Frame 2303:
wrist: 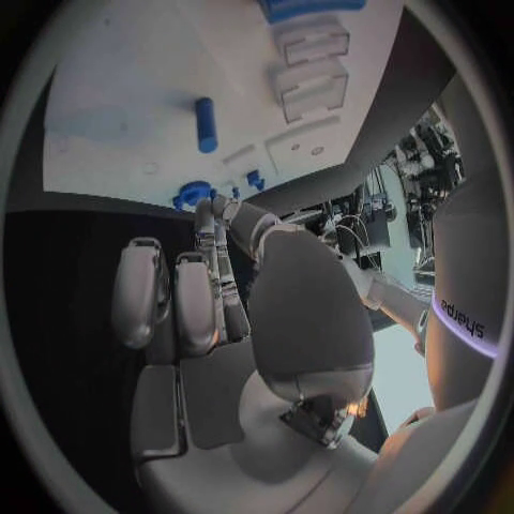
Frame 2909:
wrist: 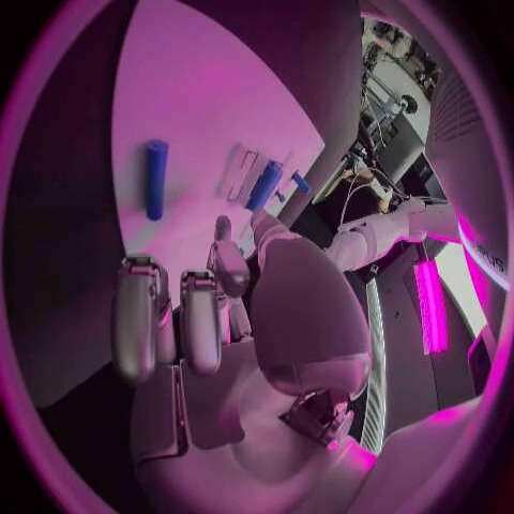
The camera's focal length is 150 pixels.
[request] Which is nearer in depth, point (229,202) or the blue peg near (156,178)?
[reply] the blue peg near (156,178)
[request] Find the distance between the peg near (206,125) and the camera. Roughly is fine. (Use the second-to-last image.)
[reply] approximately 92 mm
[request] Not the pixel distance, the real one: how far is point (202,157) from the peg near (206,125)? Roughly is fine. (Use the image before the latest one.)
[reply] approximately 96 mm
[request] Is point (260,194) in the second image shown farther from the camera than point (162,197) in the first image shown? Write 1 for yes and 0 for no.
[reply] 0
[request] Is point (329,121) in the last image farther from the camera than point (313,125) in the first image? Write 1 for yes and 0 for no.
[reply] 1
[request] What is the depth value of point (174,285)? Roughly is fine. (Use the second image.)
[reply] approximately 229 mm
